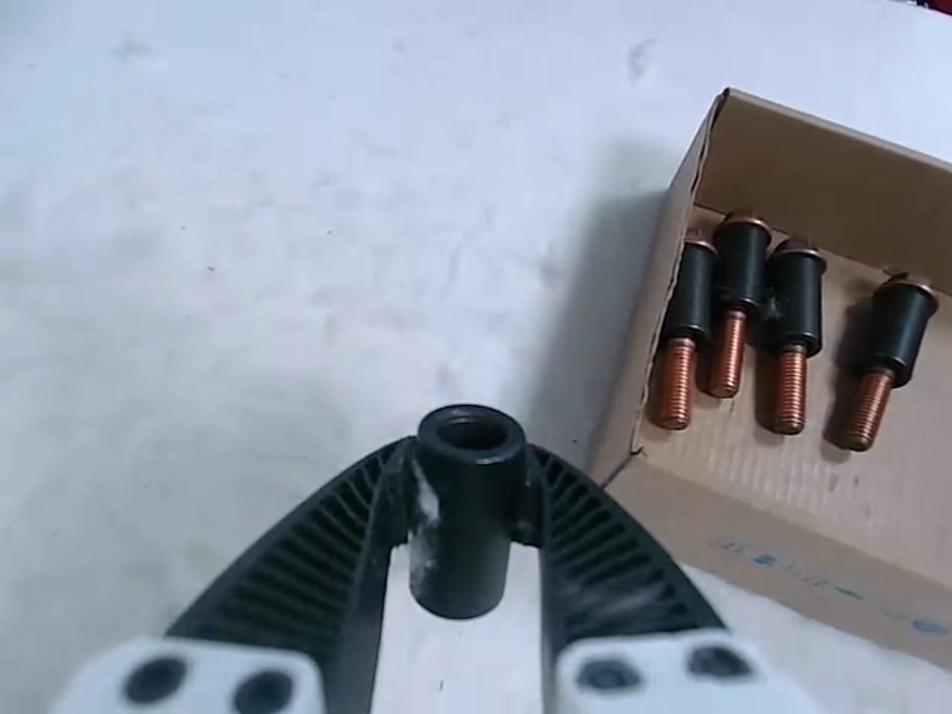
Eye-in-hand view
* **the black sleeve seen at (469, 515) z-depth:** 0.12 m.
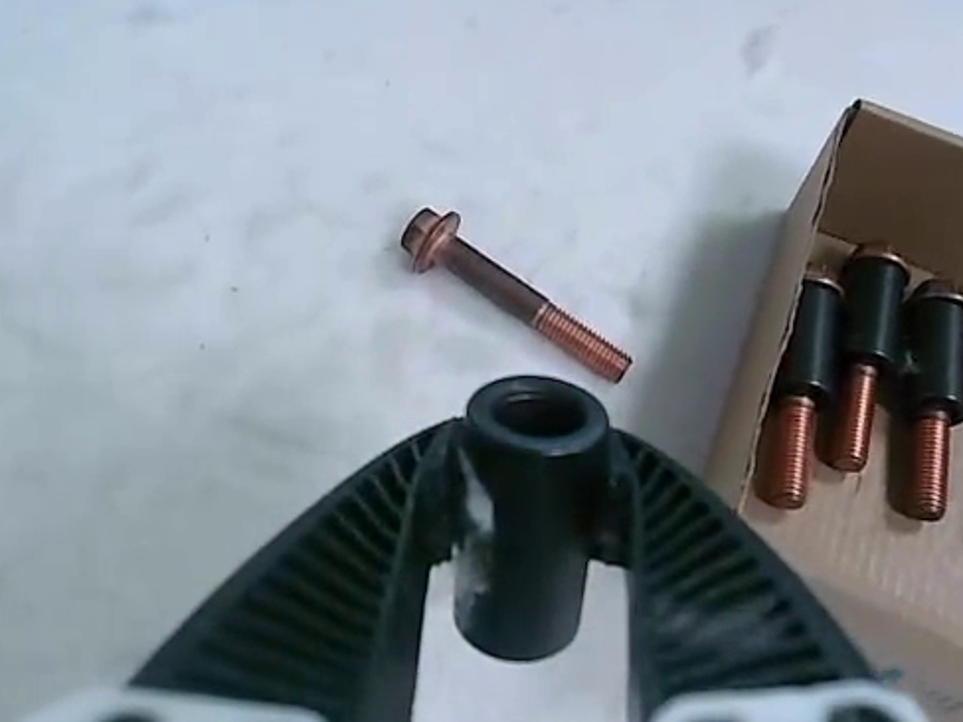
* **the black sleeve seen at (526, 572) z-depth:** 0.12 m.
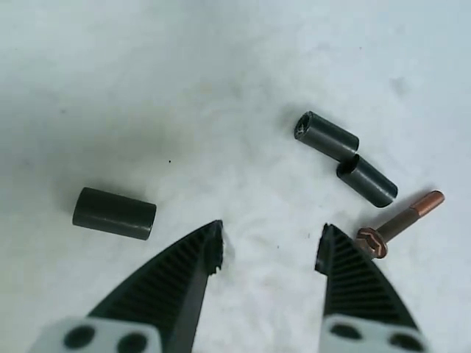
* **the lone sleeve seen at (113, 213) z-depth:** 0.14 m.
